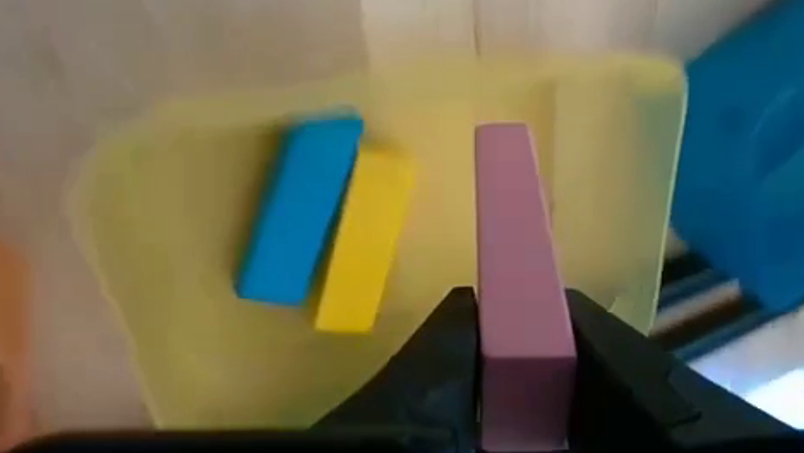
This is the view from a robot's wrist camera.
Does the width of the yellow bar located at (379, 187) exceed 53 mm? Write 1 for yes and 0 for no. 0
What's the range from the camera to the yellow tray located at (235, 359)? 225 mm.
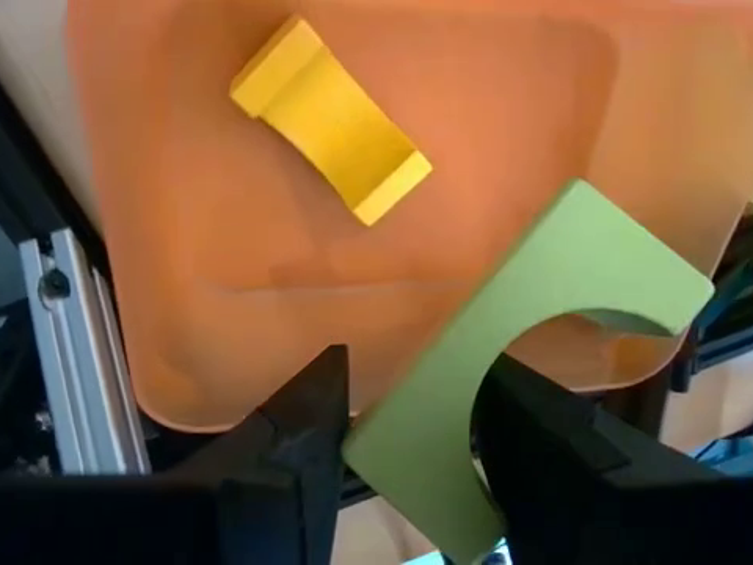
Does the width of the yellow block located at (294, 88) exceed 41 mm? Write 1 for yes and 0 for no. 0
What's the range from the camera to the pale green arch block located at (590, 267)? 84 mm.
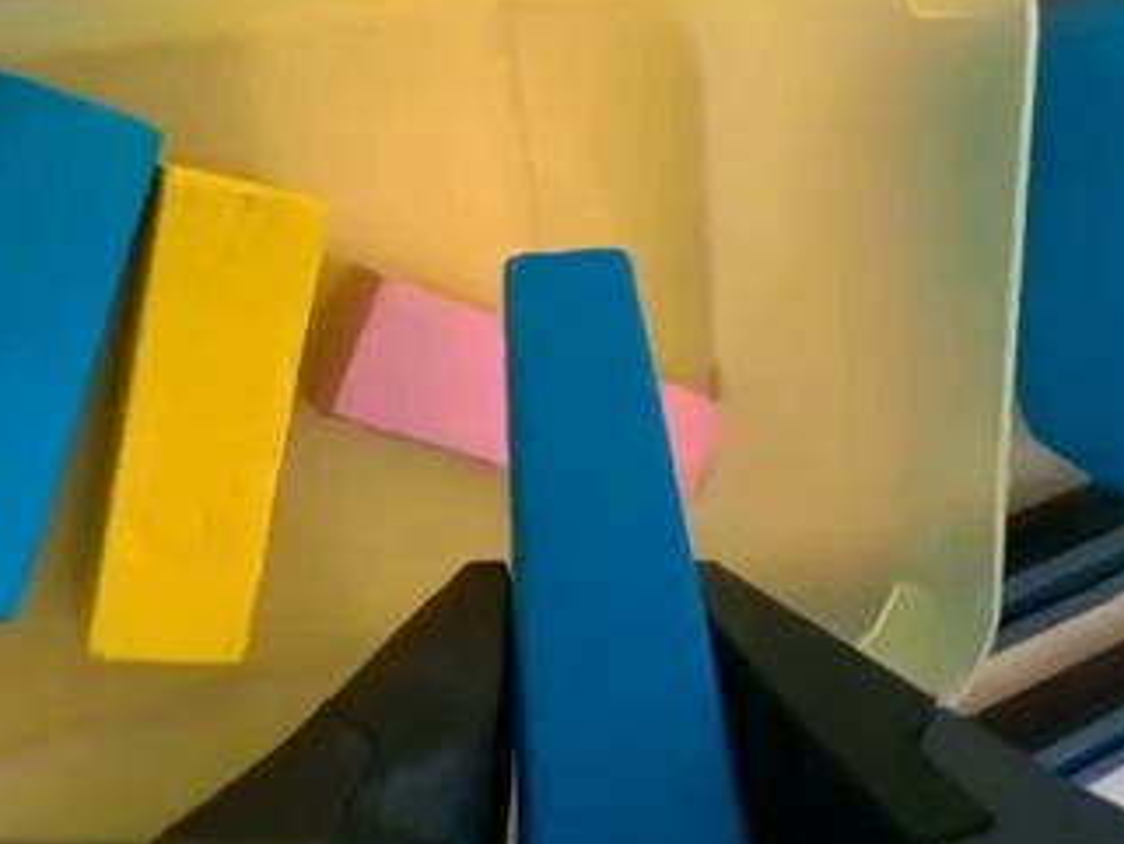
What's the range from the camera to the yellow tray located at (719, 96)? 212 mm.
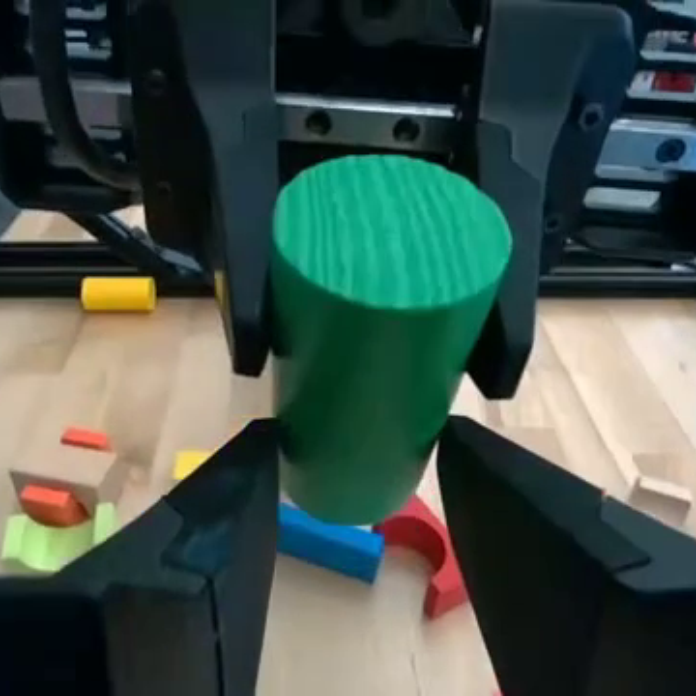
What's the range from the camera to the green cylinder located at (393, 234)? 77 mm.
